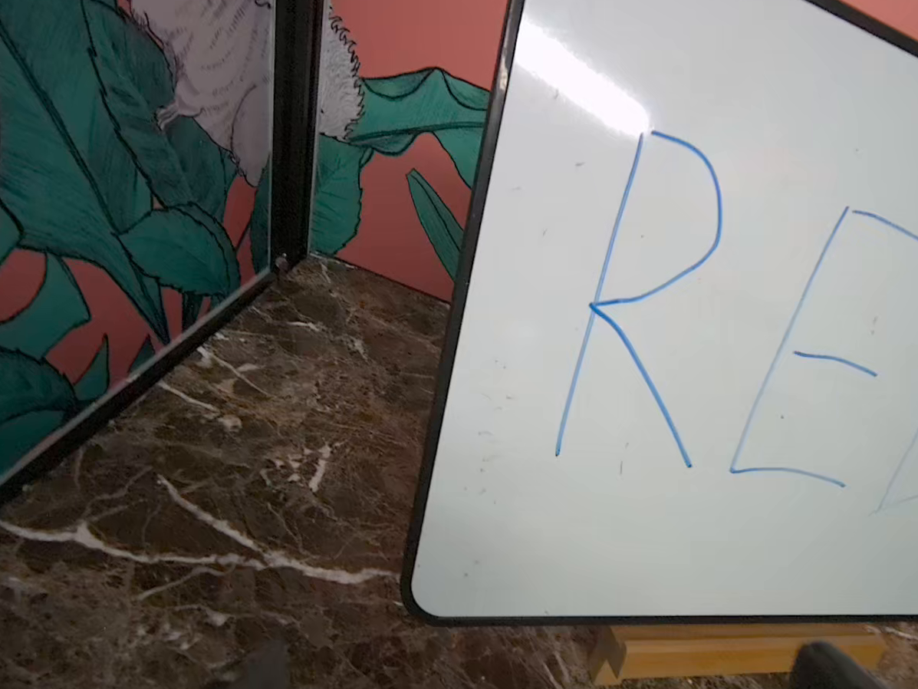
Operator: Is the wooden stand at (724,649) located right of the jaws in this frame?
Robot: Yes.
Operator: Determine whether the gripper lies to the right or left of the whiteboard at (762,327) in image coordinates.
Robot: Left.
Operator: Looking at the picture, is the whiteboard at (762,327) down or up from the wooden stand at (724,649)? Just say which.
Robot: Up.
